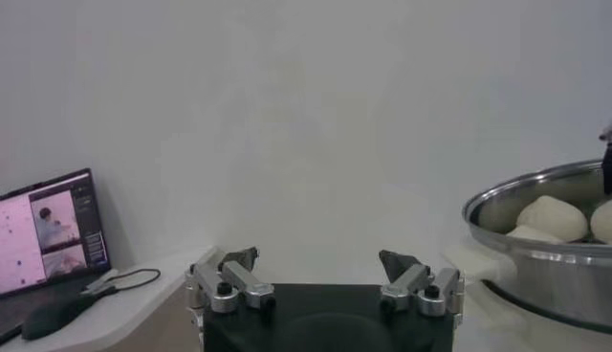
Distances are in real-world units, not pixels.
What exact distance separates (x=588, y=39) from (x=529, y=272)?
1.885 ft

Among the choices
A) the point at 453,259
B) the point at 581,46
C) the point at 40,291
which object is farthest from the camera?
the point at 40,291

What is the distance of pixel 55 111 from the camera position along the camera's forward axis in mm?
782

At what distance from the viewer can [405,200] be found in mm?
691

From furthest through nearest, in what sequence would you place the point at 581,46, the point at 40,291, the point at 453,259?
the point at 40,291 → the point at 581,46 → the point at 453,259

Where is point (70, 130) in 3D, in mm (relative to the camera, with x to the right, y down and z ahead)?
(-595, -116, 780)

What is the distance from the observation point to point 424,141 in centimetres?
67.3

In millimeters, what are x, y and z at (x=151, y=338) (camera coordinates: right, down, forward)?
(-398, 410, 796)

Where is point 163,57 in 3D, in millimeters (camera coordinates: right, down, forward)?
(-339, -281, 737)

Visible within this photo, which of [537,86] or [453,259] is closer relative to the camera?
[453,259]

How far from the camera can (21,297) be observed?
0.75 meters

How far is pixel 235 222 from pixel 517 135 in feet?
2.10

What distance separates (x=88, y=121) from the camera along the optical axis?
0.77 metres

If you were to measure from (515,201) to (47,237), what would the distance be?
3.278 feet

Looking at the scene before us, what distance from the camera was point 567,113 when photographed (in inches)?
24.33

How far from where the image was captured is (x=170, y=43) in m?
0.73

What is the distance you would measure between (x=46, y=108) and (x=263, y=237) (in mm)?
640

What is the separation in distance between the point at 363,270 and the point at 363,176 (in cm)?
21.4

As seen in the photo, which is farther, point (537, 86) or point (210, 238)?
point (210, 238)

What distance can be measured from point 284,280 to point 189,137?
15.95 inches

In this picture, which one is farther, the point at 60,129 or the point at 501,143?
the point at 60,129

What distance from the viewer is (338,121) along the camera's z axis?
2.278 feet

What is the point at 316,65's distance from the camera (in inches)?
27.26
